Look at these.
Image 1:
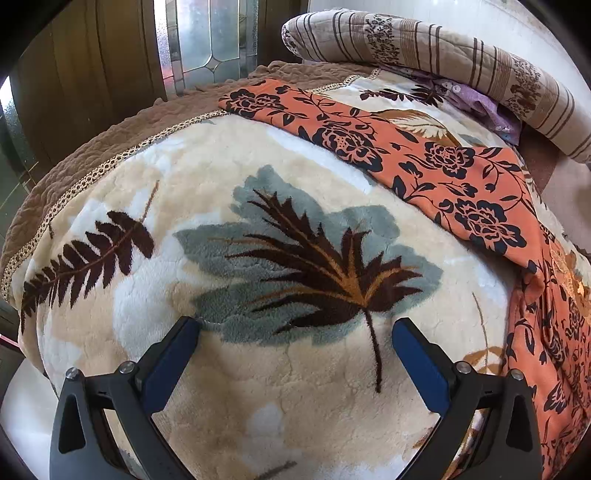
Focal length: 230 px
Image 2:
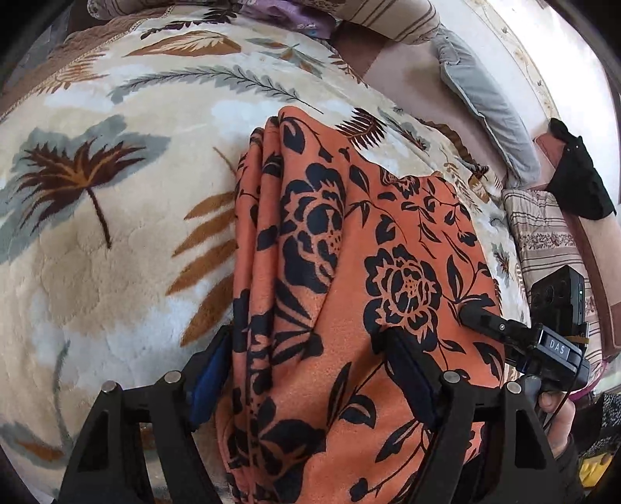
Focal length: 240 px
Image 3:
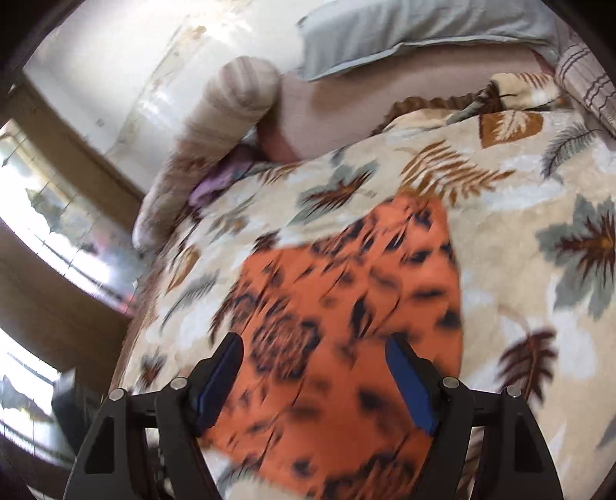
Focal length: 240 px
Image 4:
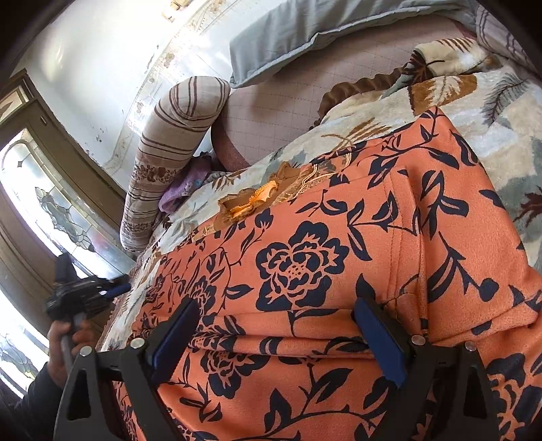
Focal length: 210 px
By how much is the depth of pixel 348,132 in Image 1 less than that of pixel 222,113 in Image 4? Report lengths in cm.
24.6 cm
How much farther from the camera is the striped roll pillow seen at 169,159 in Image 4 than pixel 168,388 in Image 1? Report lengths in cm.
37.4 cm
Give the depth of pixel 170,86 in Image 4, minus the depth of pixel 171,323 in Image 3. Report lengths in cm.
17.4 cm
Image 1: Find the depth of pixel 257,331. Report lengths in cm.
Approx. 10.2 cm
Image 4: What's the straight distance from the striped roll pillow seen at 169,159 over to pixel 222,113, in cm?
Approx. 17.3 cm
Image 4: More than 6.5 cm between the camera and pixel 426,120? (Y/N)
Y
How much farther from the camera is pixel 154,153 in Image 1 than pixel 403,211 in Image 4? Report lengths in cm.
6.0 cm
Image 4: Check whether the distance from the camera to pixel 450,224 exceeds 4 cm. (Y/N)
Y
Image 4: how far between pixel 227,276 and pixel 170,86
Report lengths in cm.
Approx. 87.6 cm
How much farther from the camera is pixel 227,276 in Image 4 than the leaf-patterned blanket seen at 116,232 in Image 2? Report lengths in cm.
9.9 cm
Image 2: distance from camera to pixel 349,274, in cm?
Approx. 10.2 cm
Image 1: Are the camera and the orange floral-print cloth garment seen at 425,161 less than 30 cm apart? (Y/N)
Y
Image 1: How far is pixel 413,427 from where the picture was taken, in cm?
Approx. 8.1 cm
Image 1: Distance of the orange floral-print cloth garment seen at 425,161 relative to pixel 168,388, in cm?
Approx. 27.9 cm
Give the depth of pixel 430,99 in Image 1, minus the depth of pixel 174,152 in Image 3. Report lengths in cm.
-7.9 cm
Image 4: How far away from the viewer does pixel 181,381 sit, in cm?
Approx. 14.9 cm
